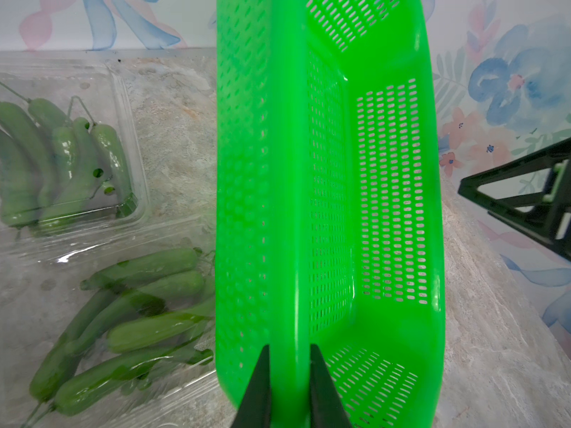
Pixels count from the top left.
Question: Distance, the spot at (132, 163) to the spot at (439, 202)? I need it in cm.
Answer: 33.6

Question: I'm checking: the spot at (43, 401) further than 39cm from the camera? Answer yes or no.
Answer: No.

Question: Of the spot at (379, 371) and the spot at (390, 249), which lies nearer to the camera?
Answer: spot at (379, 371)

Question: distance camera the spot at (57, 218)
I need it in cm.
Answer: 20.9

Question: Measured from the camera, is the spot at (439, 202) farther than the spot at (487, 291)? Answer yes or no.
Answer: No.

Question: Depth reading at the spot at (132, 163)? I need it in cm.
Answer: 27.9

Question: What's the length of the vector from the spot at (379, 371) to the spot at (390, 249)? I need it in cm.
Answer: 10.9

